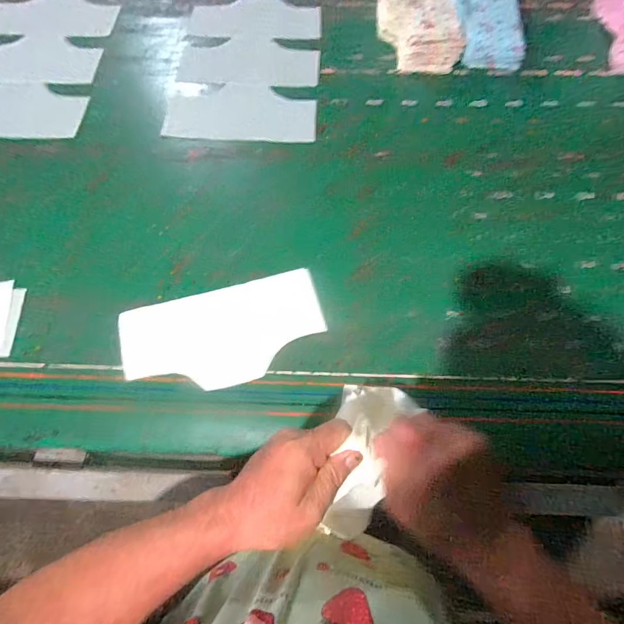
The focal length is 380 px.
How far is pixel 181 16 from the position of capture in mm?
995

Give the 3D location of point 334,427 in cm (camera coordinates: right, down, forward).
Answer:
(2.0, 10.4, 34.1)

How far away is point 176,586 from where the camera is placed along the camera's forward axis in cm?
31.5

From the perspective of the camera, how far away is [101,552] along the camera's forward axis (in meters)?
0.321

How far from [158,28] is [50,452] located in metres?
1.026

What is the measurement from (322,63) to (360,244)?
535 mm

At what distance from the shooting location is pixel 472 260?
0.675 m

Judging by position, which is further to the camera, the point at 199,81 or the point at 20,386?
the point at 199,81

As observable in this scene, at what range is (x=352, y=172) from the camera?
30.04 inches

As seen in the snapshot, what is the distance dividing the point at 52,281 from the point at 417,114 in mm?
795

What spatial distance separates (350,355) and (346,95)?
61.9cm

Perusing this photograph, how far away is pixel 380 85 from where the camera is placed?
883mm

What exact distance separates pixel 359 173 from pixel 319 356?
0.382 meters

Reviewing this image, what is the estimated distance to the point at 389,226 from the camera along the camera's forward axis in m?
0.692

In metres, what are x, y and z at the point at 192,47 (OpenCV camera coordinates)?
(-0.299, -0.664, 0.957)

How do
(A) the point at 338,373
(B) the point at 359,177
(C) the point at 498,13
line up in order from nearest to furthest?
(A) the point at 338,373
(B) the point at 359,177
(C) the point at 498,13

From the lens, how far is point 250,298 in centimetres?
65.9

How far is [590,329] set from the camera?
62.1 cm

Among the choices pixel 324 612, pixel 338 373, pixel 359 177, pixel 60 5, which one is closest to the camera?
pixel 324 612

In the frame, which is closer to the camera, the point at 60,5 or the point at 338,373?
the point at 338,373

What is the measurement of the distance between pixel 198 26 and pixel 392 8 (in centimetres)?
48.9

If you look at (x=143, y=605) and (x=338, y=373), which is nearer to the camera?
(x=143, y=605)

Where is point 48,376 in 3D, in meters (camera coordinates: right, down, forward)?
(-0.432, 0.106, 0.625)
